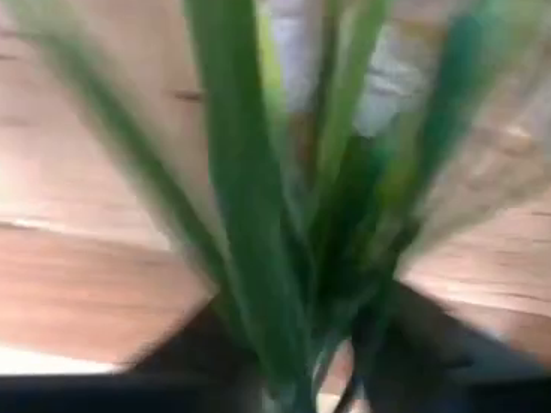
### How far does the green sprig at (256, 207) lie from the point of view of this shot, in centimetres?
9.2

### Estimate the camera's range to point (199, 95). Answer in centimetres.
8.5

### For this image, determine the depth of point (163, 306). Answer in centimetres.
12.0

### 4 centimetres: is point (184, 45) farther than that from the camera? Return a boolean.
true

